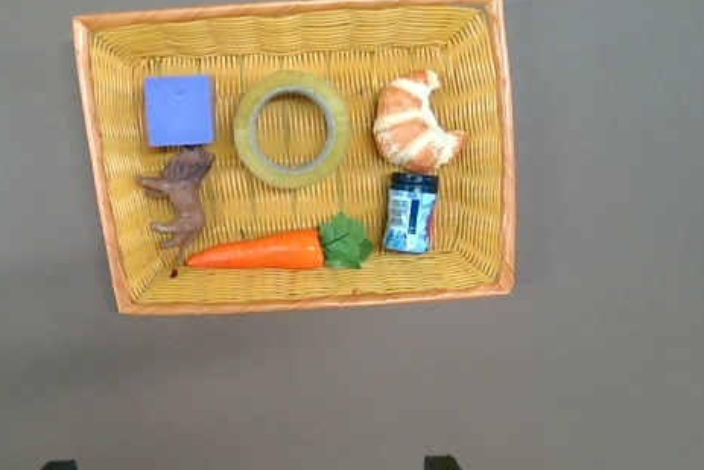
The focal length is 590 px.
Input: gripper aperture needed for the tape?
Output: 11.1 centimetres.
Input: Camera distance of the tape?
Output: 56.6 centimetres.
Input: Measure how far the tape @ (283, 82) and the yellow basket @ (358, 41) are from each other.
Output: 8.3 centimetres.
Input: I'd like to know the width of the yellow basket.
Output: 39.2 centimetres.
